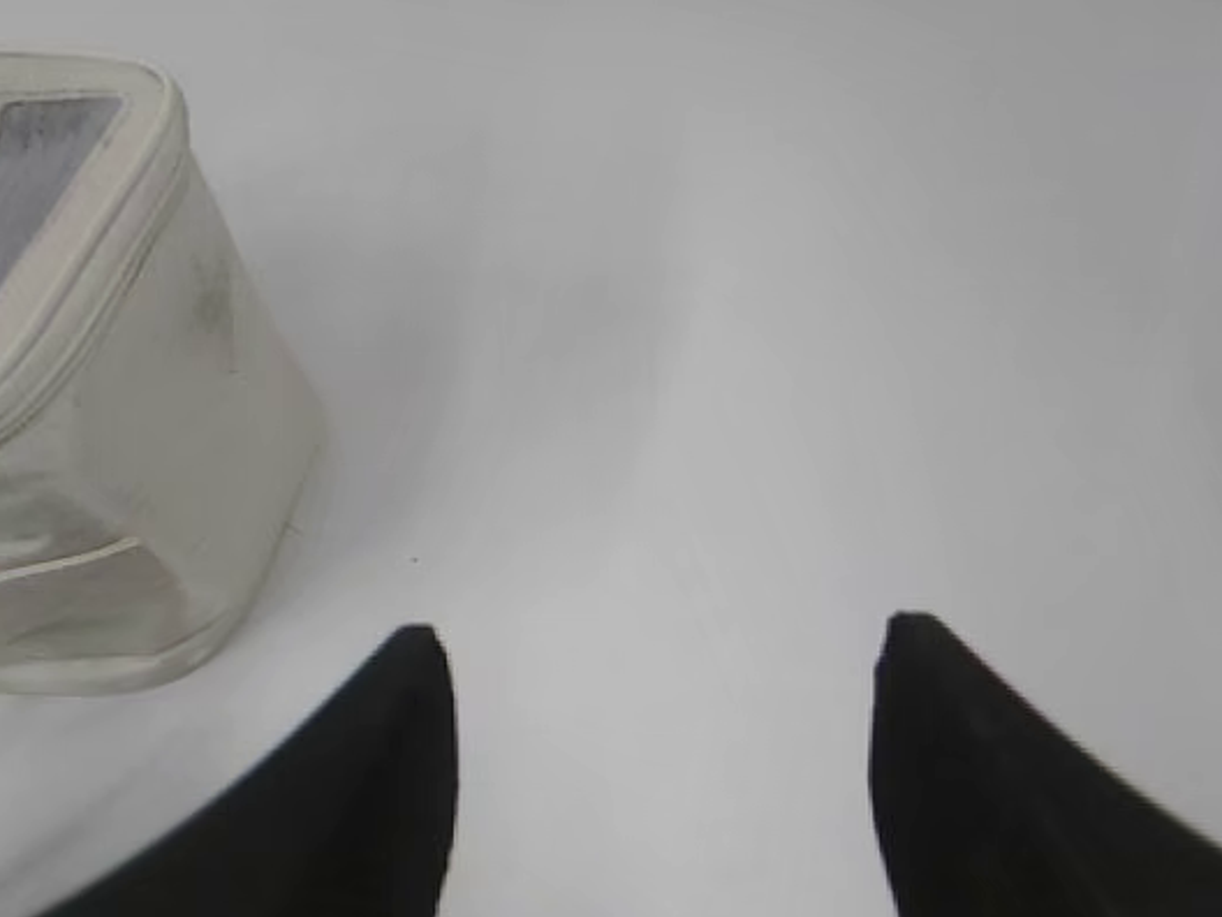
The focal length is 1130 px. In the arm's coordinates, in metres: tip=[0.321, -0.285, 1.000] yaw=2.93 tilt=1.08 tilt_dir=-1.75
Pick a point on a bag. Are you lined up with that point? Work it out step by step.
Bag: at (119, 424)
Spot straight below the gripper: below the picture
Error right in the picture ≈ -0.145 m
Error up in the picture ≈ 0.140 m
Picture right, in the arm's axes = (cos(yaw), sin(yaw)) = (cos(2.93), sin(2.93)) = (-0.978, 0.210)
Picture up, in the arm's axes = (-sin(yaw), cos(yaw)) = (-0.210, -0.978)
Move = error right × picture right + error up × picture up = -0.145 × (-0.978, 0.210) + 0.140 × (-0.210, -0.978) = (0.112, -0.167) m
New position = tip + move = (0.321, -0.285) + (0.112, -0.167) = (0.433, -0.452) m
Distance to move = √(0.112² + (-0.167)²) = 0.201 m
Lined up (within 0.02 m)? 0.201 ≥ 0.02, so no
